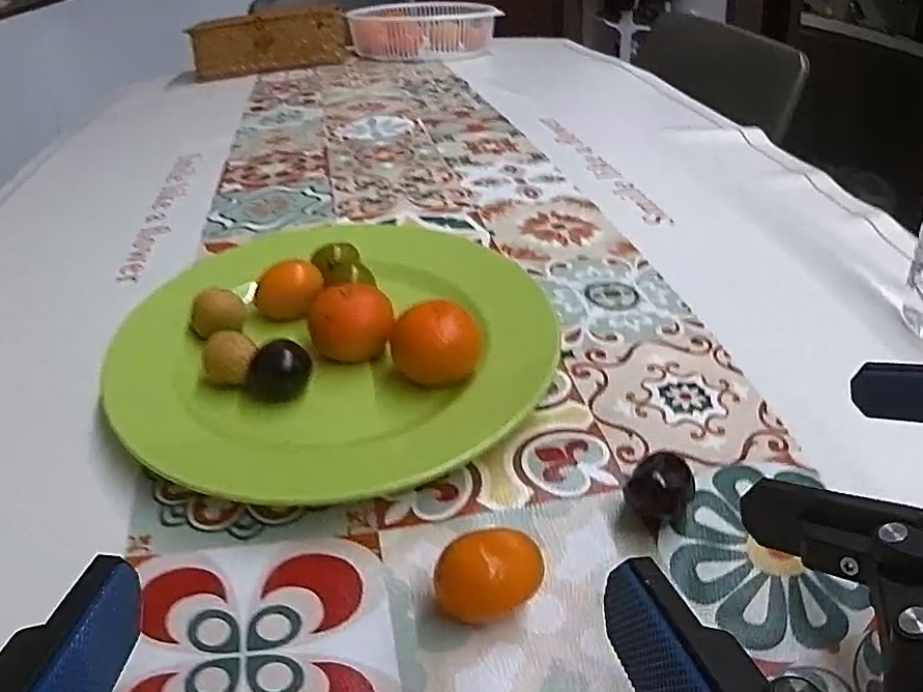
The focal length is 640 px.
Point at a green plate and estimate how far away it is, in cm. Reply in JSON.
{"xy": [366, 435], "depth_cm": 26.0}
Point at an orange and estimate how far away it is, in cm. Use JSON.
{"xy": [486, 571], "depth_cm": 18.3}
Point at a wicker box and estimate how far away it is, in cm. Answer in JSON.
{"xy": [296, 37], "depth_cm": 91.4}
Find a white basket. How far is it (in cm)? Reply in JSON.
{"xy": [394, 28], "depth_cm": 90.5}
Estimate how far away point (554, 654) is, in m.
0.184
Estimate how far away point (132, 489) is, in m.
0.255
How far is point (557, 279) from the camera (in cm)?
35.7
